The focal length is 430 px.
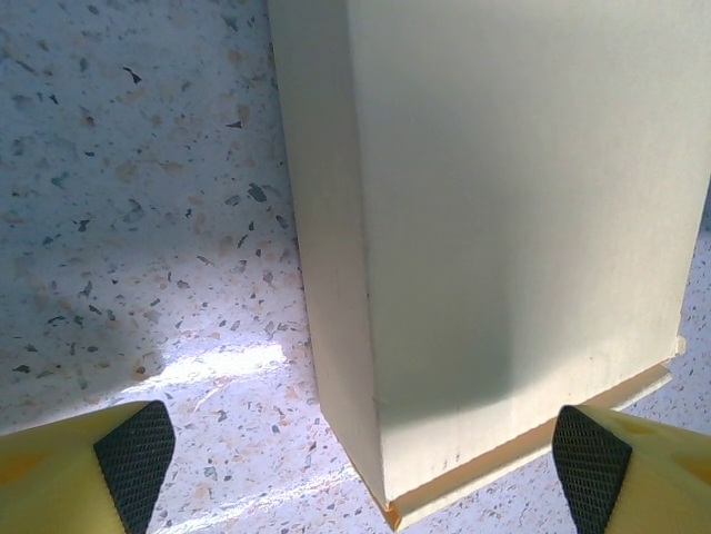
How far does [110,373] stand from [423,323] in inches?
2.92

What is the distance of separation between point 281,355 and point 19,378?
0.193 feet

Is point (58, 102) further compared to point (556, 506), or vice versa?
point (556, 506)

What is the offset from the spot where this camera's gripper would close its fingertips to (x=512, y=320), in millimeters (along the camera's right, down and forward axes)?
(33, -22, 0)

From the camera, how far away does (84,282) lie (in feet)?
0.304

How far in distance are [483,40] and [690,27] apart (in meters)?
0.058

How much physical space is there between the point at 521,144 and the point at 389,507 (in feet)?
0.267

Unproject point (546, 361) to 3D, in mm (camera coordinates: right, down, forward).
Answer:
(46, 23, 103)

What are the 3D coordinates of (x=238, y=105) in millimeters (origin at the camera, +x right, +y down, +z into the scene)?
(-26, -36, 96)

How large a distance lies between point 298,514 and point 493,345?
0.303ft

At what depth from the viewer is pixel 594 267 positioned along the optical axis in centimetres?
10.1

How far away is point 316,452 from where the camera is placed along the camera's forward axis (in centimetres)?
13.5

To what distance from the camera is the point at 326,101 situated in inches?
2.88

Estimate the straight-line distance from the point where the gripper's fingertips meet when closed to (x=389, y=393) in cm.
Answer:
1.4

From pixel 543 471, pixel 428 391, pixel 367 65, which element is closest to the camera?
pixel 367 65

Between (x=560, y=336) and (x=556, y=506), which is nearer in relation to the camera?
(x=560, y=336)

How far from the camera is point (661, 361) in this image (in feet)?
0.426

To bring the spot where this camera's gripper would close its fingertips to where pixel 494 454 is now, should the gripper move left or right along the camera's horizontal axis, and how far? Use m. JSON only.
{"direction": "right", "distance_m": 0.032}

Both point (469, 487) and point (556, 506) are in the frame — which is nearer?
point (469, 487)

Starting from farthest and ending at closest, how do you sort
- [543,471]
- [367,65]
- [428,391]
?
[543,471] → [428,391] → [367,65]

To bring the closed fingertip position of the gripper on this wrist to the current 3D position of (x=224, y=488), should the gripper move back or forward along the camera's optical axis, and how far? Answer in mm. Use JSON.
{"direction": "forward", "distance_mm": 31}

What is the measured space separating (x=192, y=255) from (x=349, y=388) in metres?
0.047

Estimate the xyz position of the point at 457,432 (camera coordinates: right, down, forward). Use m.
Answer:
(0.023, 0.037, 0.096)

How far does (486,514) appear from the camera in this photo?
18.6cm

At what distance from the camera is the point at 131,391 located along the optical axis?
0.104 metres

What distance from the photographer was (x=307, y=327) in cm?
12.0

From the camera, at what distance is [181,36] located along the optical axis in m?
0.087
